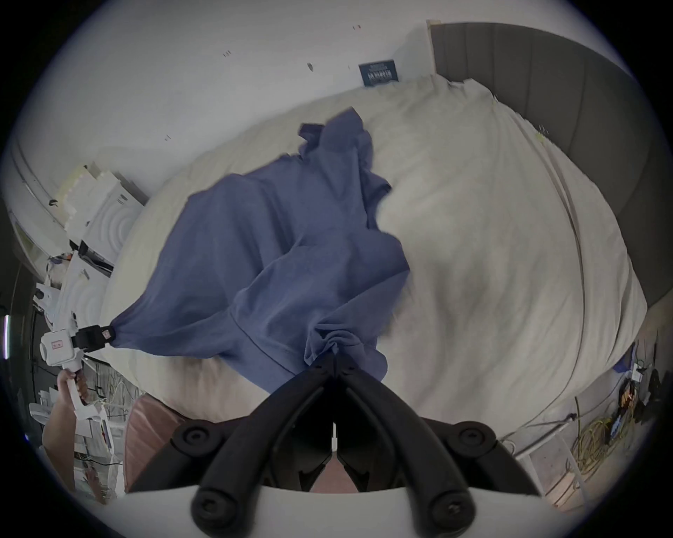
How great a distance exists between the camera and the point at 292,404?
60 mm

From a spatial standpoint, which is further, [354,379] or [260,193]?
[260,193]

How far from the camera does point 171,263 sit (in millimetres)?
370

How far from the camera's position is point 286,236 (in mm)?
277

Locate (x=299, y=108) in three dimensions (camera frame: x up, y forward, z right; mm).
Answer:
(713, 684, -165)

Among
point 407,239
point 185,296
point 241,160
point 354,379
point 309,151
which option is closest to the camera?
point 354,379

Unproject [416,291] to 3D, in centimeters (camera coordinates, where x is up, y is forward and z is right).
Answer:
(-2.4, 19.7, 8.3)

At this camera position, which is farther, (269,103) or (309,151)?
(269,103)

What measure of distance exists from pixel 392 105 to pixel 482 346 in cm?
58.0

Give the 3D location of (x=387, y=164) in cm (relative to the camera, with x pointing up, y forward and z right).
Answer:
(17.3, 29.3, 8.4)

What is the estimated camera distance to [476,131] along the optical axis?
0.260 meters

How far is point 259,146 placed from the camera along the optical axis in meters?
0.525

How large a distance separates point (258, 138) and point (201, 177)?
270 millimetres

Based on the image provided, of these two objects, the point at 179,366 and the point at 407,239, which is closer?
the point at 407,239

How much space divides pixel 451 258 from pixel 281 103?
3.626ft

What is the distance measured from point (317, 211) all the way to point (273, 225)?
70 mm

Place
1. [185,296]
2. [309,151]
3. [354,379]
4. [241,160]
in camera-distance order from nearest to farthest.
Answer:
1. [354,379]
2. [185,296]
3. [309,151]
4. [241,160]

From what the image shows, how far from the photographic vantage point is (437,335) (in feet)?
0.562

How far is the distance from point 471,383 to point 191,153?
1.575 metres

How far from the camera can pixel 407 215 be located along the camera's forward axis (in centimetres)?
24.1

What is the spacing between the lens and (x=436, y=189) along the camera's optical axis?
0.796 ft

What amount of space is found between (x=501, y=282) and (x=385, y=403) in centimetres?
19.4

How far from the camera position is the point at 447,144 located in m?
0.271
